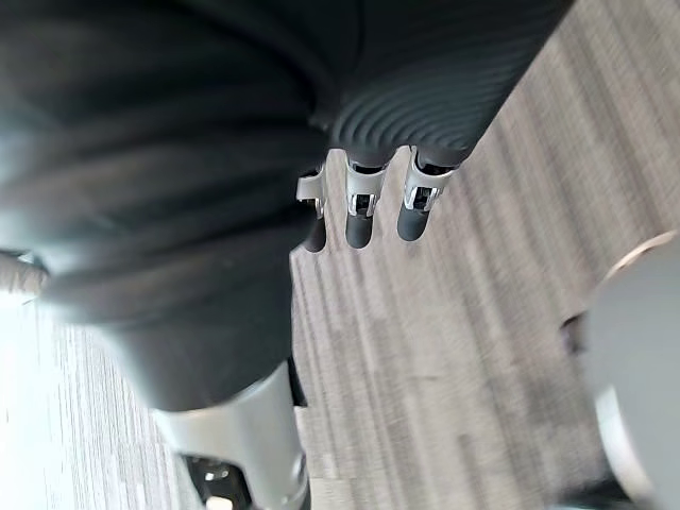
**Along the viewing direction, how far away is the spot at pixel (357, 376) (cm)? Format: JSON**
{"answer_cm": 68.3}

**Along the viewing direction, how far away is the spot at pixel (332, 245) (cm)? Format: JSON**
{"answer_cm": 72.5}

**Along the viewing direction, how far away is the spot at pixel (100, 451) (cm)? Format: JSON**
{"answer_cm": 122.8}

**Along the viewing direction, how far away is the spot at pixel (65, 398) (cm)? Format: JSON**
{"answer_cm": 139.8}

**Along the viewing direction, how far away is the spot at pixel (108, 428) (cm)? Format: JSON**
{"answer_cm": 119.8}

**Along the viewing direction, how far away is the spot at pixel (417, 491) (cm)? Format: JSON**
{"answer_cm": 61.1}

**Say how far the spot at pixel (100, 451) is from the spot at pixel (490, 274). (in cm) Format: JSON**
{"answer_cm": 150.8}

